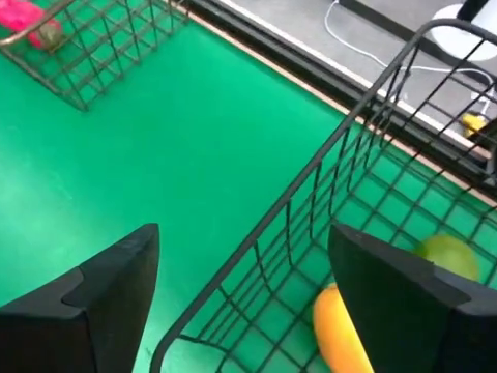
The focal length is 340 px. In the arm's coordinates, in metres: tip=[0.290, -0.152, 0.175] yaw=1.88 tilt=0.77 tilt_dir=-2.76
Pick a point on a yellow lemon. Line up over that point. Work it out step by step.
Yellow lemon: pixel (342, 326)
Where the gripper would land: (251, 297)
Offset right in the picture ≈ 0.058 m
Offset up in the picture ≈ -0.024 m
Picture right, in the arm's axes = (cos(yaw), sin(yaw)) = (cos(1.88), sin(1.88)) = (-0.304, 0.953)
Picture up, in the arm's axes = (-sin(yaw), cos(yaw)) = (-0.953, -0.304)
Move = offset right × picture right + offset up × picture up = 0.058 × (-0.304, 0.953) + (-0.024) × (-0.953, -0.304) = (0.005, 0.063) m
New position = tip + move = (0.290, -0.152) + (0.005, 0.063) = (0.295, -0.089) m
Distance to move = √(0.005² + 0.063²) = 0.063 m
Lined up to begin with (within 0.02 m)? 0.063 ≥ 0.02, so no
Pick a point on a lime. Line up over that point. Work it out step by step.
Lime: pixel (445, 254)
Where the gripper would land: (251, 297)
Offset right in the picture ≈ 0.135 m
Offset up in the picture ≈ 0.023 m
Picture right, in the arm's axes = (cos(yaw), sin(yaw)) = (cos(1.88), sin(1.88)) = (-0.304, 0.953)
Picture up, in the arm's axes = (-sin(yaw), cos(yaw)) = (-0.953, -0.304)
Move = offset right × picture right + offset up × picture up = 0.135 × (-0.304, 0.953) + 0.023 × (-0.953, -0.304) = (-0.063, 0.122) m
New position = tip + move = (0.290, -0.152) + (-0.063, 0.122) = (0.227, -0.030) m
Distance to move = √((-0.063)² + 0.122²) = 0.137 m
Lined up to begin with (within 0.02 m)? 0.137 ≥ 0.02, so no
